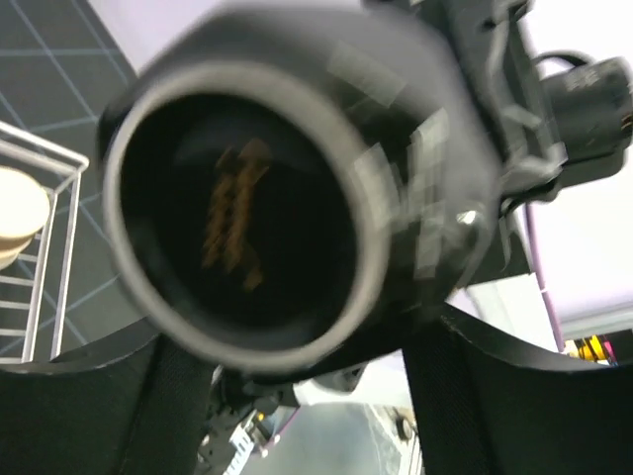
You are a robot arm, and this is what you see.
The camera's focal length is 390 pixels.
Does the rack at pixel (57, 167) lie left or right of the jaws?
Left.
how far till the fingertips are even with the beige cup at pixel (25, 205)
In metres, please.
0.159 metres.
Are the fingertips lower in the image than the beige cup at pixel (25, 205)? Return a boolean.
True.
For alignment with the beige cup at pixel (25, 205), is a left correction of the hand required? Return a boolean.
True
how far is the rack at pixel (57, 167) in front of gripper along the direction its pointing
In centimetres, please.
23.3 centimetres.
